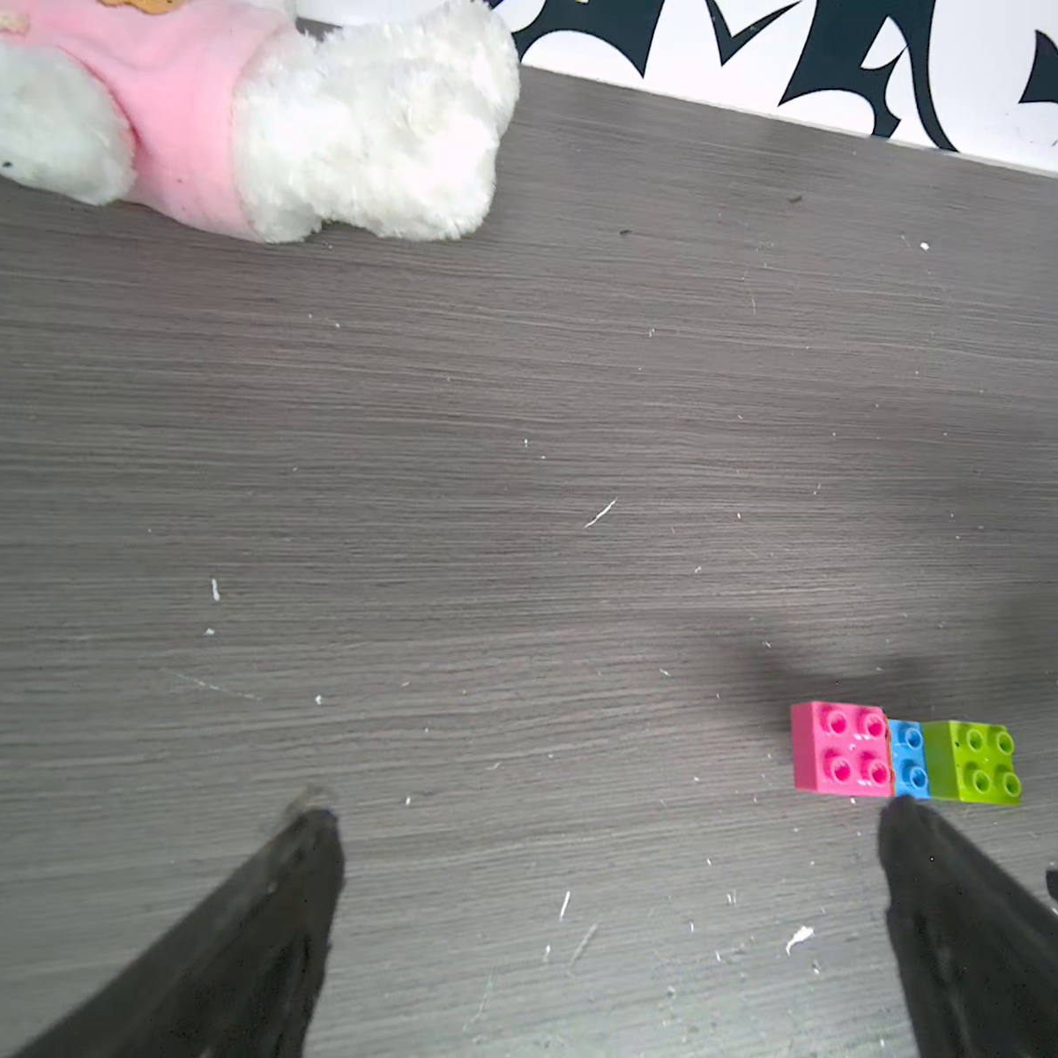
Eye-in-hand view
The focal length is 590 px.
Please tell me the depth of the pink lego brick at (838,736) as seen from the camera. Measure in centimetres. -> 25.1
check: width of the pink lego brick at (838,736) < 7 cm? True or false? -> true
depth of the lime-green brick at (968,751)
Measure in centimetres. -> 26.4
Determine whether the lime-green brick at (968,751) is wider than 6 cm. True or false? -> false
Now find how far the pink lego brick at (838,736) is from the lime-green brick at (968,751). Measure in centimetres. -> 6.6
